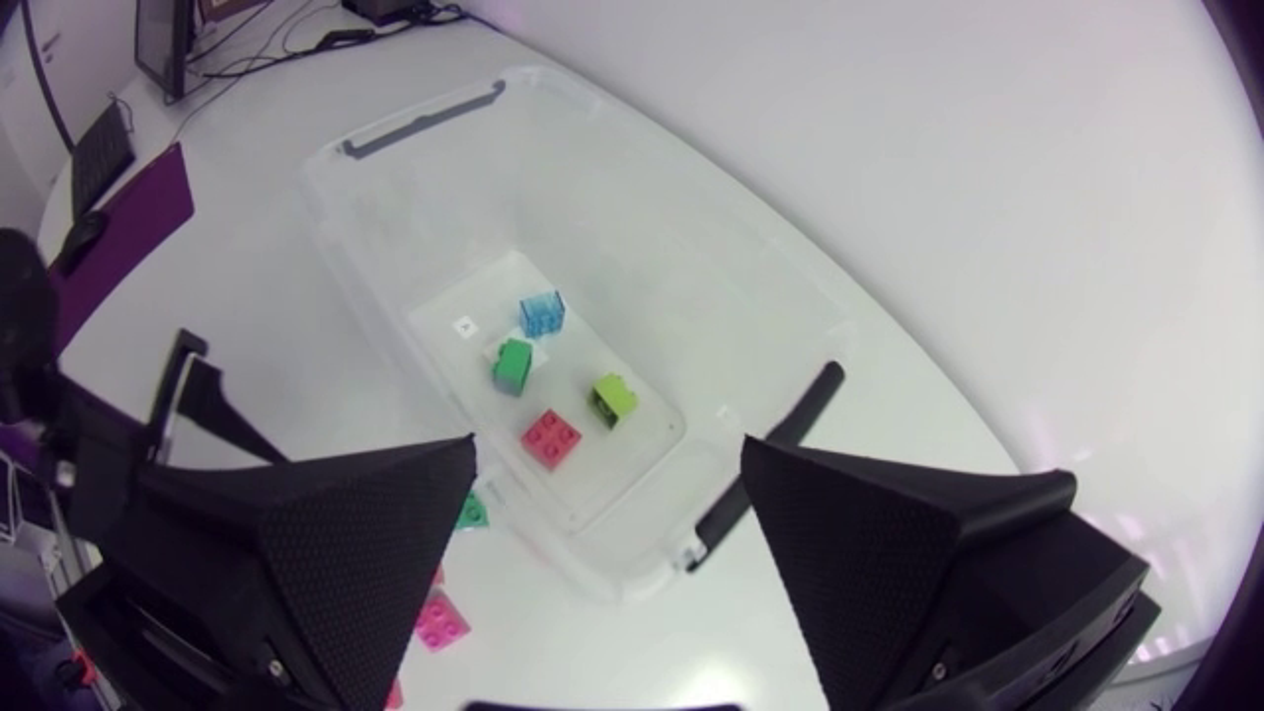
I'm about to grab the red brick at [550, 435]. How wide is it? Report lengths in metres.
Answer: 0.033 m
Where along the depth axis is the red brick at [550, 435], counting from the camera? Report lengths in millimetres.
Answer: 309 mm
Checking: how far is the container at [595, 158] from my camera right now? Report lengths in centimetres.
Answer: 28.3 cm
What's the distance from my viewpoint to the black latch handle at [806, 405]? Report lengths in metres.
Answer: 0.174 m
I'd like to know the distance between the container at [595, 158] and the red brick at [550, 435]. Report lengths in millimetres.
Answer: 192 mm
